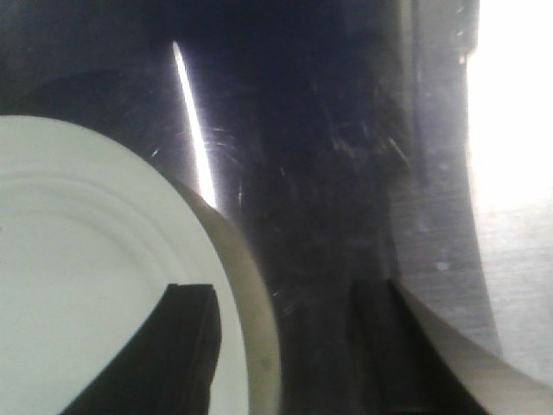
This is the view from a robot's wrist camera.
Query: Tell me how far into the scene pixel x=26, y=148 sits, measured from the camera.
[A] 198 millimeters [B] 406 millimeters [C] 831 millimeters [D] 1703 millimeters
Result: A
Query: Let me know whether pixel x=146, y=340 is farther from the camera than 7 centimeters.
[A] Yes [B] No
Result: A
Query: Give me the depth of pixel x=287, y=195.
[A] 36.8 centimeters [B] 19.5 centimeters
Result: B
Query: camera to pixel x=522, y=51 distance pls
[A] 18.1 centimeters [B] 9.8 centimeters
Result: A
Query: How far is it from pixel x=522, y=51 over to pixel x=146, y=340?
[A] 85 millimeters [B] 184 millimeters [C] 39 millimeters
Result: B
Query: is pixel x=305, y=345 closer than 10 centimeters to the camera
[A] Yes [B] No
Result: B
